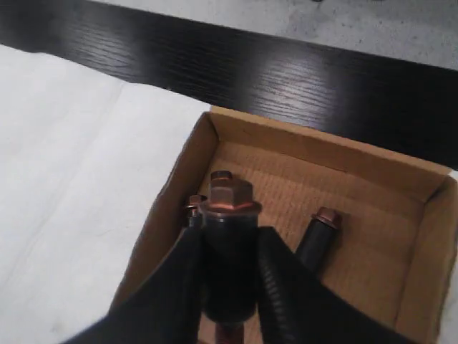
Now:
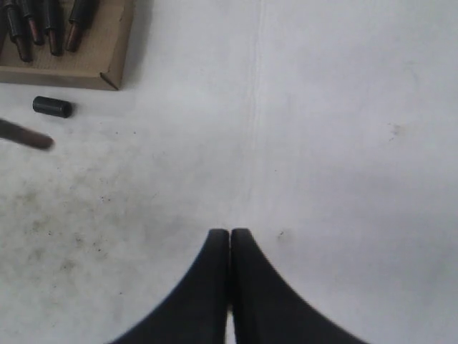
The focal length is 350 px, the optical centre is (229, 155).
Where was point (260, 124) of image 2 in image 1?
out of view
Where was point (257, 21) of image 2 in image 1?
out of view
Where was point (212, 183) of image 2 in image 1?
out of view
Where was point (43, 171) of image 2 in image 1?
out of view
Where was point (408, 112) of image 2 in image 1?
out of view
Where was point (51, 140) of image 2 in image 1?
out of view
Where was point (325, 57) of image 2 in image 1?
out of view
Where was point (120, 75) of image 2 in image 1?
out of view
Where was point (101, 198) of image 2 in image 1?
out of view
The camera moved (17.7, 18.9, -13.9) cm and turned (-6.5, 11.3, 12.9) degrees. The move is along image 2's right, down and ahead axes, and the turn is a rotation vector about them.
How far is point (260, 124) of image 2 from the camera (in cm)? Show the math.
Same point in image 1: out of view, so can't triangulate
Estimated depth ≈ 35.6 cm
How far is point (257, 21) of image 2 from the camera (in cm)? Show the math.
Same point in image 1: out of view, so can't triangulate
Estimated depth ≈ 38.0 cm
